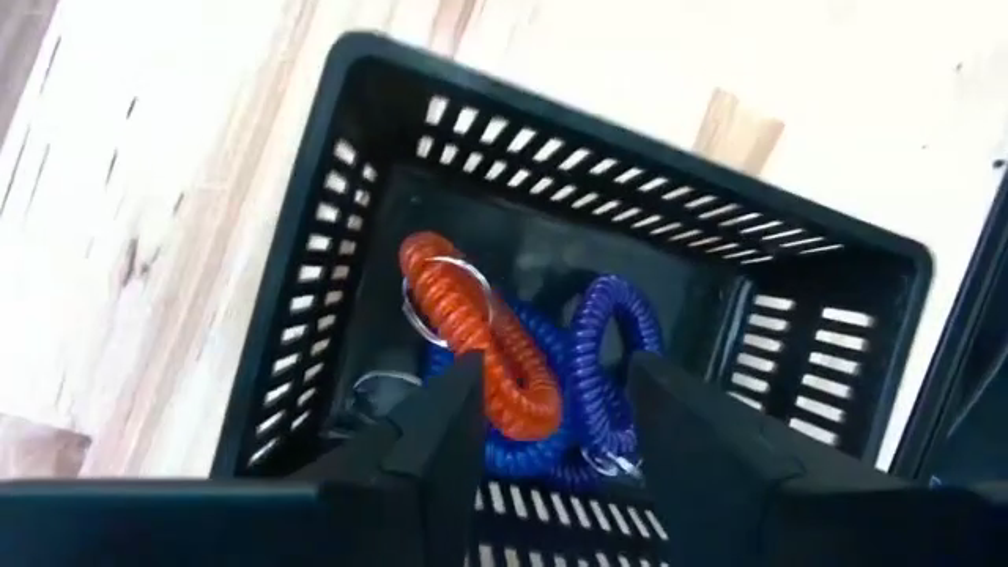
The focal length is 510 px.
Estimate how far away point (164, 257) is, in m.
0.14
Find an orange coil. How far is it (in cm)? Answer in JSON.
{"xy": [523, 408], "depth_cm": 12.1}
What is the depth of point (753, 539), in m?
0.06
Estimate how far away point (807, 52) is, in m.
0.18
